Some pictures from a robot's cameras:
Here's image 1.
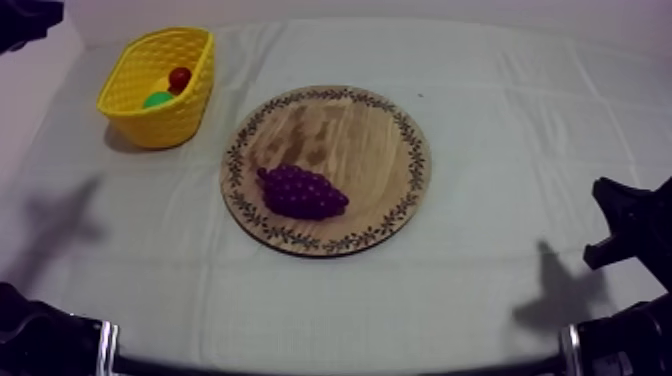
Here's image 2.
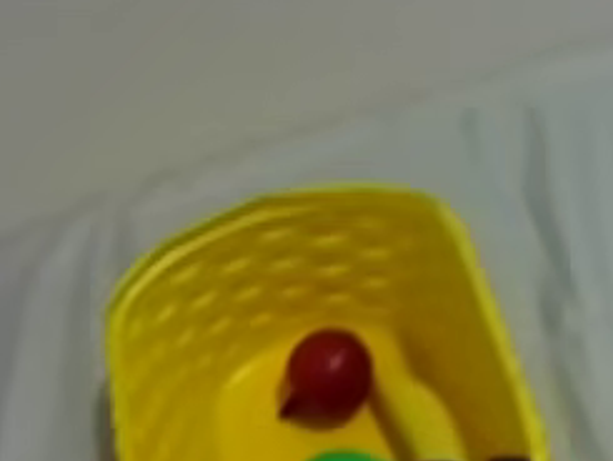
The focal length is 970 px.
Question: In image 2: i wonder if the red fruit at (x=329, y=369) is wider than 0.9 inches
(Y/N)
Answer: Y

